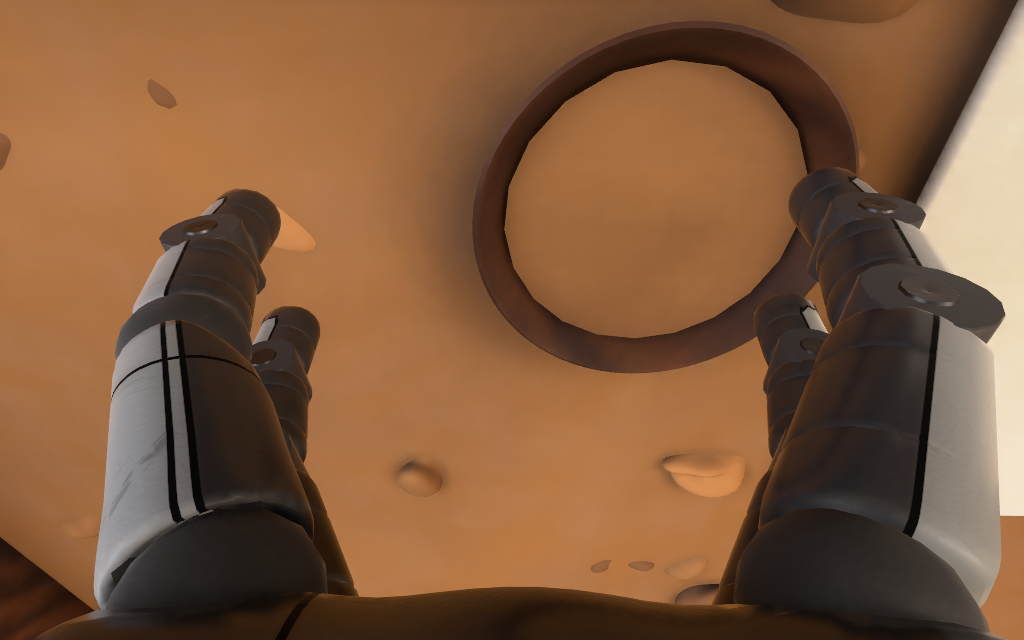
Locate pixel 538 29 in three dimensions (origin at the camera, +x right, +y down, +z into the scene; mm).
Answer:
(8, -89, 146)

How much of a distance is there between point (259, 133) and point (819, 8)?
0.18 meters

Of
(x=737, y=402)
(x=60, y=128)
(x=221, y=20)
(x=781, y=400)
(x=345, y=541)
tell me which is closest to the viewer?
(x=781, y=400)

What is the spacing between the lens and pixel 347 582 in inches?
3.29

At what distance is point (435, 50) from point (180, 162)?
103 millimetres

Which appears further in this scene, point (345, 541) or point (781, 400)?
point (345, 541)

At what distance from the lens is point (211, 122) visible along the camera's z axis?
0.17 metres

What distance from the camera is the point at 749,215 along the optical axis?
0.16m

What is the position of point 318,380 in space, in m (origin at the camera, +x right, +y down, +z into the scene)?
(-0.096, 0.030, 0.237)

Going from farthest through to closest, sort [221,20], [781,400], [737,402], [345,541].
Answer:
[345,541]
[737,402]
[221,20]
[781,400]

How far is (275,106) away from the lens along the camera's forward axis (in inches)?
6.34

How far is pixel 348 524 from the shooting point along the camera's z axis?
1.034 ft

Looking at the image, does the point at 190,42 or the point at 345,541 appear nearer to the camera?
the point at 190,42

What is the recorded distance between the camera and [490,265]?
0.17m

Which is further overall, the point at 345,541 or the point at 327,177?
the point at 345,541

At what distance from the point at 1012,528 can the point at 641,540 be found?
22.7 centimetres

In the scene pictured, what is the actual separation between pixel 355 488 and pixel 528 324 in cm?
18.1

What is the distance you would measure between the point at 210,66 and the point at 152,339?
0.423 ft

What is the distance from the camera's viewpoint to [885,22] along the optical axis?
14.2 centimetres

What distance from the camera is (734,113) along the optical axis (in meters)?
0.14

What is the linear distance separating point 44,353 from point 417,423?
0.18 m

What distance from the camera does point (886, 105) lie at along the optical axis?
0.16m

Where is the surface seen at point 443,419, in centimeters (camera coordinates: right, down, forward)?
(-3.6, 5.3, 25.2)
